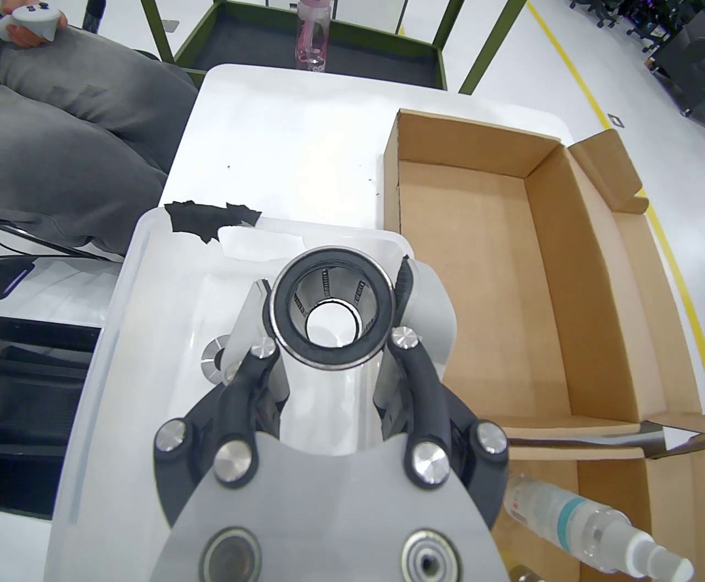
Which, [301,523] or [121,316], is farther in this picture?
[121,316]

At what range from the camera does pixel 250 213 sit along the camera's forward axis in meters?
0.186

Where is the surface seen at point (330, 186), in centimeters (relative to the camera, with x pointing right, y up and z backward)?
(-2.1, 11.9, -33.1)

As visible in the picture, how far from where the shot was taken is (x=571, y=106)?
1591 millimetres

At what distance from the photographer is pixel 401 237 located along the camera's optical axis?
0.199 m

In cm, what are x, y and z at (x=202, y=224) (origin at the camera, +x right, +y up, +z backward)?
(-10.8, 4.3, -19.5)

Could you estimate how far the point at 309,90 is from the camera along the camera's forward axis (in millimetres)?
384

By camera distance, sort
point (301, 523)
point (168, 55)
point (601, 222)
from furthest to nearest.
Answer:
point (168, 55) > point (601, 222) > point (301, 523)

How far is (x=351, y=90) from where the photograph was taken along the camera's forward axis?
0.394m

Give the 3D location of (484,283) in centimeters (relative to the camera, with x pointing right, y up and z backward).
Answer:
(16.0, -0.2, -30.4)

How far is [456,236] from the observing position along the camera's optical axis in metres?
0.321

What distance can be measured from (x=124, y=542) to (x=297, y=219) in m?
0.333

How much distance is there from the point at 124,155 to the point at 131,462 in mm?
434

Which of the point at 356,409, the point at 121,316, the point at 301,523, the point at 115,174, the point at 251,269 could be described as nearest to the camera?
the point at 301,523

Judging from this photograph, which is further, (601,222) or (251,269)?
(601,222)

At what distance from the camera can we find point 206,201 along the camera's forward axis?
0.998 ft

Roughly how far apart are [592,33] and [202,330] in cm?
412.1

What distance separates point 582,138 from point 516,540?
2.101 m

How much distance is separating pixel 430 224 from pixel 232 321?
251 millimetres

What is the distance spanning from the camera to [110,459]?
208mm

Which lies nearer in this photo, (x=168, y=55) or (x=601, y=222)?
(x=601, y=222)

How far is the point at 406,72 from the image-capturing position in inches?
28.70

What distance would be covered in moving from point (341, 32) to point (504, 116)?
598mm
